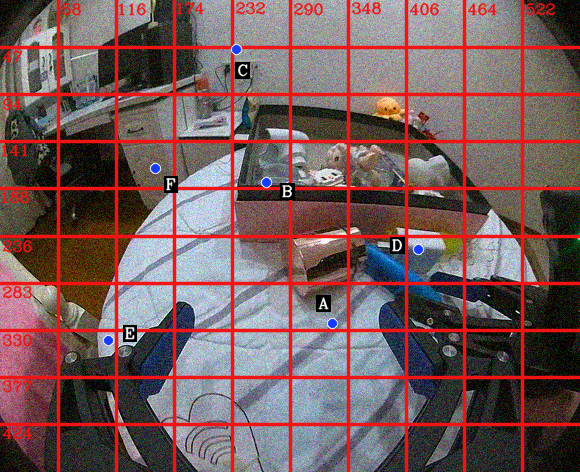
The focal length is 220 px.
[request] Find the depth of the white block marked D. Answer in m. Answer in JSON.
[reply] {"answer_m": 0.160}
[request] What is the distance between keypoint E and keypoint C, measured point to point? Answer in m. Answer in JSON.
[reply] {"answer_m": 1.437}
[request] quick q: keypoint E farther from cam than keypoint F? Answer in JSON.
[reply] {"answer": false}
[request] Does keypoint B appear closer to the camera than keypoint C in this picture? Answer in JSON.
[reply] {"answer": true}
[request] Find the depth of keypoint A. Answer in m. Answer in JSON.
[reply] {"answer_m": 0.148}
